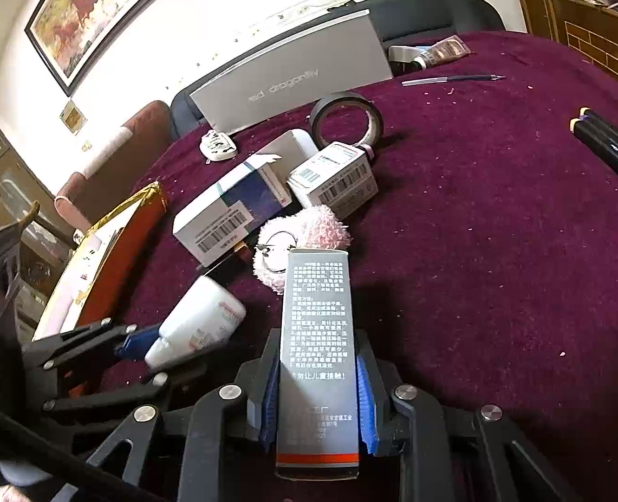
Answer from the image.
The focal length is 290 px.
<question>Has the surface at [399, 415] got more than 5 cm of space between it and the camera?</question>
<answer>yes</answer>
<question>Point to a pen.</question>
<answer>[453, 79]</answer>
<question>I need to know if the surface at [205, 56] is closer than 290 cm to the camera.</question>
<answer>yes</answer>
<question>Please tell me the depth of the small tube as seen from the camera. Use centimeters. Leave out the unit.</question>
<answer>29.4</answer>
